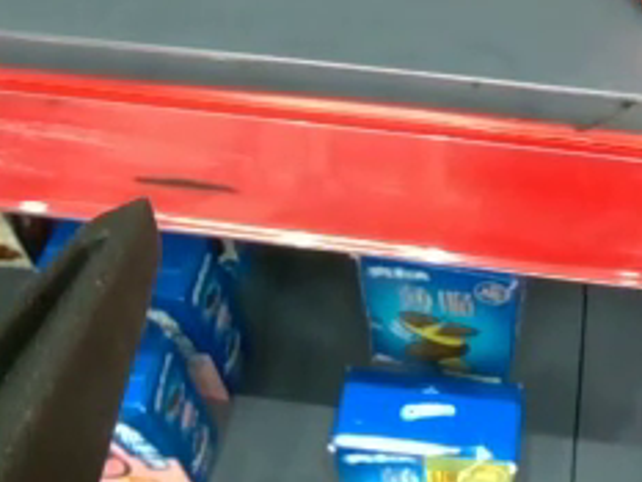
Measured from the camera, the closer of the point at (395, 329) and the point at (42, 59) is the point at (42, 59).
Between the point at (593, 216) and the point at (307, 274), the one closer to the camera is the point at (593, 216).
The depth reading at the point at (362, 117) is 22.5 centimetres.
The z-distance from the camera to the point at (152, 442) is 53.2 centimetres.
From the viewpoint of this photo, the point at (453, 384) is 49.8 centimetres away.
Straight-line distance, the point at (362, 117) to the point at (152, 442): 35.5 centimetres.
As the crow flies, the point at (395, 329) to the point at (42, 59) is 39.8 centimetres.
